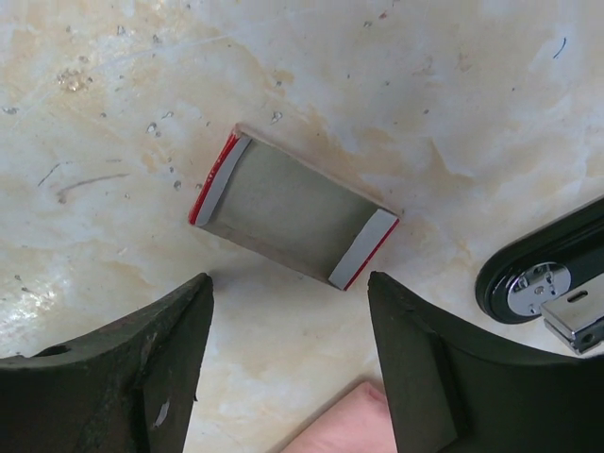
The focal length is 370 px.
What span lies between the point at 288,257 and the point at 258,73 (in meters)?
0.069

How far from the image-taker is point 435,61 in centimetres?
12.3

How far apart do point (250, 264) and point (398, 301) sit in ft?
0.210

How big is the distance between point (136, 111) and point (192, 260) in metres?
0.058

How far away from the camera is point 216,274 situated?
0.149m

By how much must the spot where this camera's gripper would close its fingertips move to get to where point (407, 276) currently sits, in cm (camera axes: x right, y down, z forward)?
(5.0, 0.1, 1.2)

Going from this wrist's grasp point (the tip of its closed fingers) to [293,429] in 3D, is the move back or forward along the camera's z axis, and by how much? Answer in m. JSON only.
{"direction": "forward", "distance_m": 0.048}

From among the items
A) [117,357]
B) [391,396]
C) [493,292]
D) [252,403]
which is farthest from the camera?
[252,403]

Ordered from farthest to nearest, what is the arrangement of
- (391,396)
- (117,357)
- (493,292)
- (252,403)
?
(252,403), (493,292), (391,396), (117,357)

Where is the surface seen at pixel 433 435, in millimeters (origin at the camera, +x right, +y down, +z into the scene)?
(29, 46, 81)

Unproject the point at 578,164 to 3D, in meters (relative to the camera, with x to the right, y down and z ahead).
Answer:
(0.111, -0.026, 0.146)

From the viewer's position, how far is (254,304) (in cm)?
15.8

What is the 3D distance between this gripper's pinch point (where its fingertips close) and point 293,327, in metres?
0.029

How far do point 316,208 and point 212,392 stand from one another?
106 millimetres

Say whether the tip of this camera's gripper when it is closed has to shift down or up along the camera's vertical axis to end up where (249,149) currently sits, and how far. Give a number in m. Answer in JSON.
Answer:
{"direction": "up", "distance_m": 0.048}

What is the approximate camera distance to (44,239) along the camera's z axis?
0.442ft

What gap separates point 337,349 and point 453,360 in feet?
0.357

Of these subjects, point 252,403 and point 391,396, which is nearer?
point 391,396

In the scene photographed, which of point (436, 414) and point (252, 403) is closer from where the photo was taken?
point (436, 414)

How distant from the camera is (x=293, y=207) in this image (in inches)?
5.53

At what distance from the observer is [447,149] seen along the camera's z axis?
137 mm

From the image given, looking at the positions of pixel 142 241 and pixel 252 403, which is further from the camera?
pixel 252 403

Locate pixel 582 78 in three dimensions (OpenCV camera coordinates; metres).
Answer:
(0.101, -0.054, 0.132)

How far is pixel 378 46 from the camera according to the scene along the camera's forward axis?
11.9 centimetres

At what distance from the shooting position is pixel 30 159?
122 millimetres

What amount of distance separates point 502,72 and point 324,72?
63 millimetres

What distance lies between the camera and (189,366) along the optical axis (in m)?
0.115
